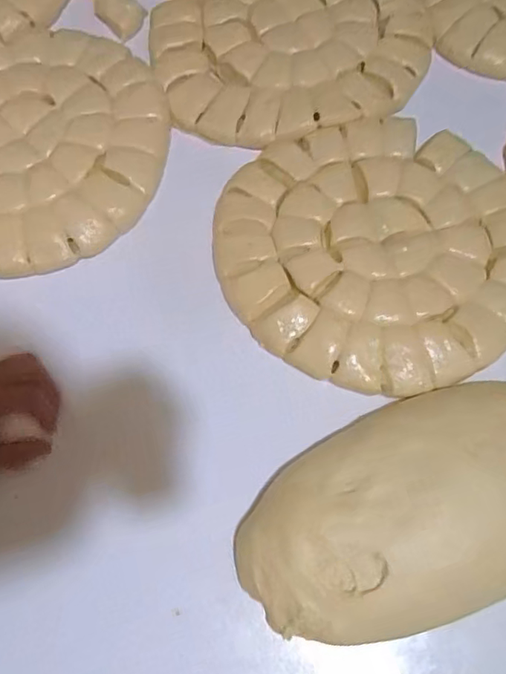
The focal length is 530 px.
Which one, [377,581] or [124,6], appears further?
[124,6]

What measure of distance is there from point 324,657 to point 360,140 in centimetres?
51.1

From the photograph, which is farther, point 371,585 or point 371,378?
point 371,378

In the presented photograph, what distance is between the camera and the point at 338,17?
64.6 cm

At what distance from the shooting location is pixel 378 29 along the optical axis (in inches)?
25.19

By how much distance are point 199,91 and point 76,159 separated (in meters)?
0.160

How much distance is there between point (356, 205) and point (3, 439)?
1.339 ft

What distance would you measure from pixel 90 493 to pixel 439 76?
0.584 metres

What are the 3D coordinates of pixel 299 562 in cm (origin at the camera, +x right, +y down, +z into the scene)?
(3.7, 18.0, 41.0)

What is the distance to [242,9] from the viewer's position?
653 mm

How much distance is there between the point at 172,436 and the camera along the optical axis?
48.8cm

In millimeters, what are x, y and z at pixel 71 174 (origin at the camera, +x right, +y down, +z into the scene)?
(-188, -166, 569)

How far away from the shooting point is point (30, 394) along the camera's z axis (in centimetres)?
45.9

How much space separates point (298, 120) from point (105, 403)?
36.1 centimetres

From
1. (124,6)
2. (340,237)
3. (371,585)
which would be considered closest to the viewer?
(371,585)

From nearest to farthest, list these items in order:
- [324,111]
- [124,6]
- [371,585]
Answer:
[371,585]
[324,111]
[124,6]

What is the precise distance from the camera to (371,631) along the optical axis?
40.6 cm

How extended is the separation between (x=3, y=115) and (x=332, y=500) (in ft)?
1.749

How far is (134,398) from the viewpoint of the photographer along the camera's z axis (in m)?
0.506

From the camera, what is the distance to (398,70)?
624 mm

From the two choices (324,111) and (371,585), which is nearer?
(371,585)

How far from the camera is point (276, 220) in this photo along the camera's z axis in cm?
55.7

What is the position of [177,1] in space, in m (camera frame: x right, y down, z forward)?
(-0.088, -0.389, 0.662)
